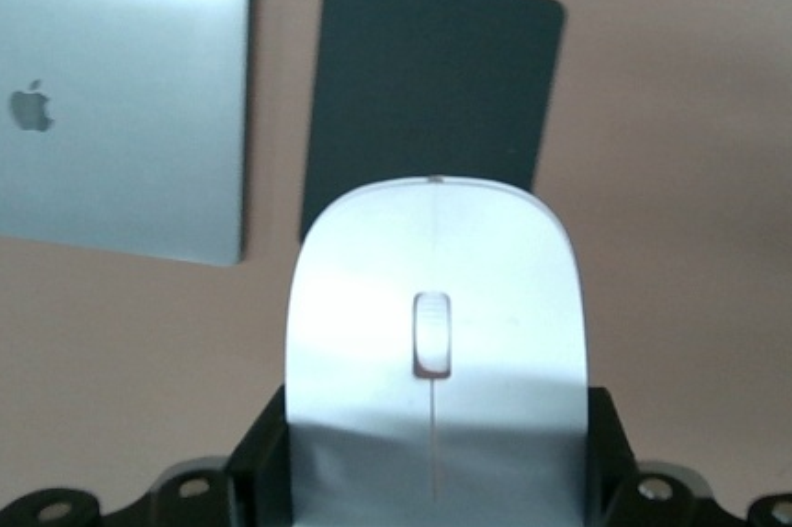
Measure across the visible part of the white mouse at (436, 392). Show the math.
Actual size: about 5.7 cm
Endpoints: (287, 392), (585, 392)
Size in pixels = 585 - 287 = 298 px
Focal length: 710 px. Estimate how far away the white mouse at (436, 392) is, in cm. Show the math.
Distance from the camera = focal length * actual size / size in pixels = 710 * 5.7 / 298 = 13.6 cm
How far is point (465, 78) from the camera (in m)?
0.489
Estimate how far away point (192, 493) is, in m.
0.112
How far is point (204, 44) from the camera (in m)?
0.480
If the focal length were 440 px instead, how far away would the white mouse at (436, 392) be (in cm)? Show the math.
Distance from the camera = focal length * actual size / size in pixels = 440 * 5.7 / 298 = 8.4 cm
